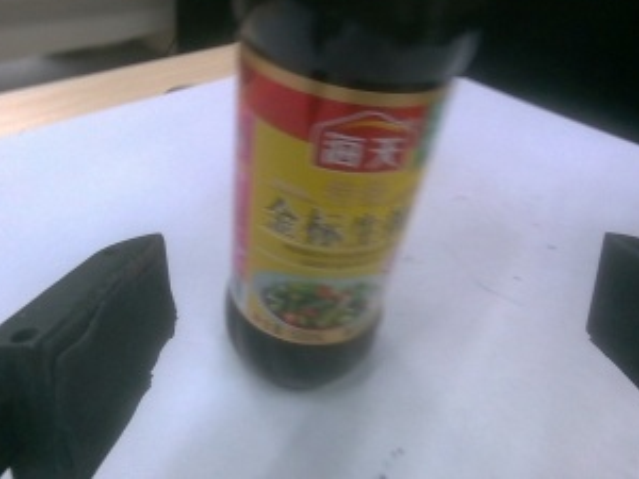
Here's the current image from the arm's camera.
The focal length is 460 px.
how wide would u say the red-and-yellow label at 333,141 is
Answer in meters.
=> 0.051 m
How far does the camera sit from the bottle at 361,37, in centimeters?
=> 9.7 cm
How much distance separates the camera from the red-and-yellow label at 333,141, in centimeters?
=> 11.4 cm
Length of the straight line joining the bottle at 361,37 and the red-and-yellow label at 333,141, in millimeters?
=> 26 mm
